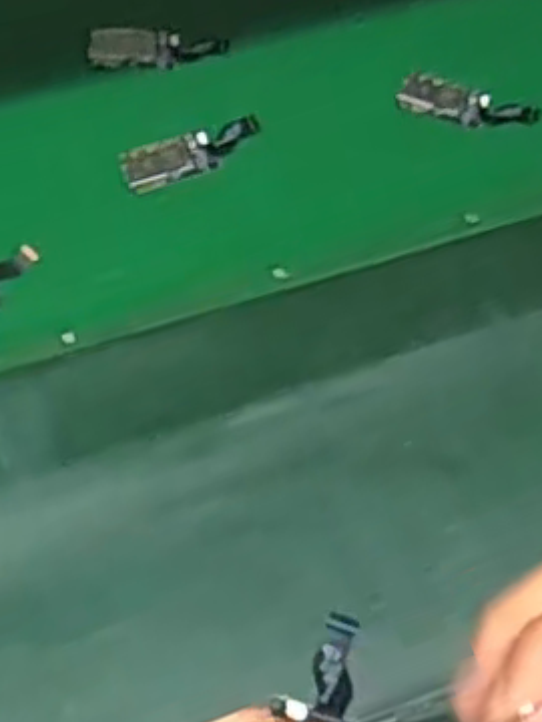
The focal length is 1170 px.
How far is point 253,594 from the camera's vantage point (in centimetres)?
38.6

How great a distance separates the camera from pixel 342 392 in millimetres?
418

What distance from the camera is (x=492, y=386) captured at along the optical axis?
0.422 meters

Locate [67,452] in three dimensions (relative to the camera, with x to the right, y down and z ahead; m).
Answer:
(-0.069, 0.031, 0.398)

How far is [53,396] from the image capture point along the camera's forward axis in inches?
16.03

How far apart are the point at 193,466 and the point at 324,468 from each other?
0.045 m

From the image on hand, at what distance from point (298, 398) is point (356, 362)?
0.086ft

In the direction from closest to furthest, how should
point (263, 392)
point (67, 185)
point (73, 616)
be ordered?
point (73, 616) < point (263, 392) < point (67, 185)

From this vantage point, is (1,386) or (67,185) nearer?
(1,386)

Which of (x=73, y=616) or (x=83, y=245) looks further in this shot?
(x=83, y=245)

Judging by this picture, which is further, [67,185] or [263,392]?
[67,185]

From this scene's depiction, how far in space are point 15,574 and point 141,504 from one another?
0.046 meters

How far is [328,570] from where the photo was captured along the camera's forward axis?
1.284 feet

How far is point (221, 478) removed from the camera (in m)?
0.401

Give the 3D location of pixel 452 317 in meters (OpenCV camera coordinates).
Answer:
(0.068, -0.016, 0.434)

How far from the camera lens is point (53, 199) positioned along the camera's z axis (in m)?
0.464

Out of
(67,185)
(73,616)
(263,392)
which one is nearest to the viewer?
(73,616)

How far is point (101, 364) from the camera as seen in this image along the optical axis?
416mm

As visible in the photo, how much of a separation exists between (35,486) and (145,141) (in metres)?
0.160

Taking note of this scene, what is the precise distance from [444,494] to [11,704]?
156 millimetres

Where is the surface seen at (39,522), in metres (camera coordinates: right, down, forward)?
(-0.076, 0.053, 0.386)

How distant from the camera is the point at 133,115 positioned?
0.487 m

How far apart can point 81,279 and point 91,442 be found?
0.074 metres
